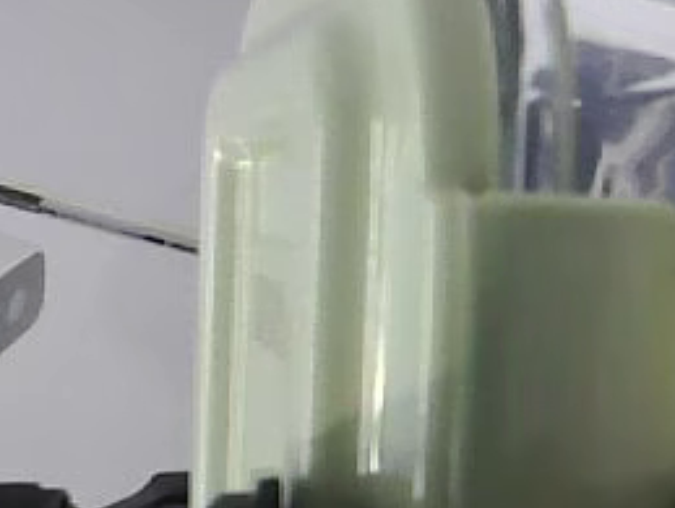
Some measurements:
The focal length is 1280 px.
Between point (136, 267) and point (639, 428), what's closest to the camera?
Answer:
point (639, 428)
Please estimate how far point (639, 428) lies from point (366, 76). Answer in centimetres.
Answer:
about 4.2 cm
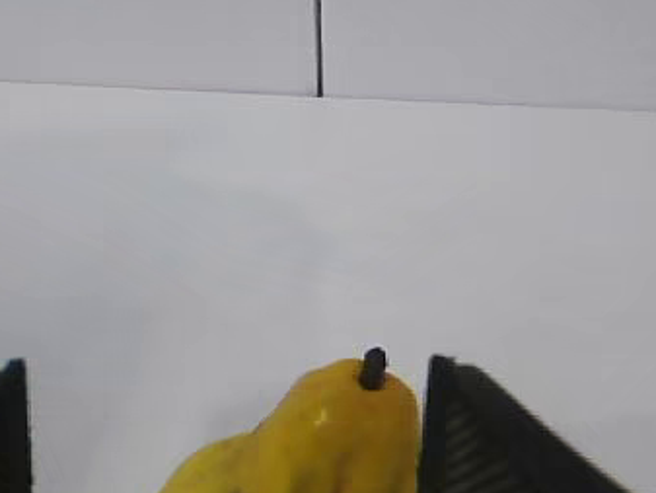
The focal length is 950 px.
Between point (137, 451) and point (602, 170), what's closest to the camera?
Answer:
point (137, 451)
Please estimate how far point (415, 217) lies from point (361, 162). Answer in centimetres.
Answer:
about 4.7 cm
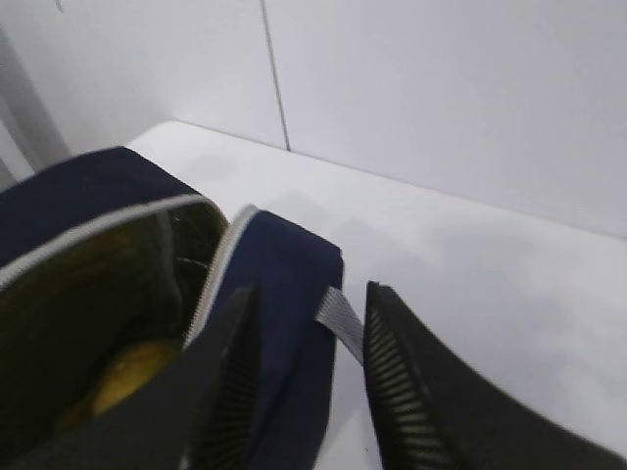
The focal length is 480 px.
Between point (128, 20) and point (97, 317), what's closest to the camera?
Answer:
point (97, 317)
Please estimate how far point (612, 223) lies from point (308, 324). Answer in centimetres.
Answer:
about 38.5 cm
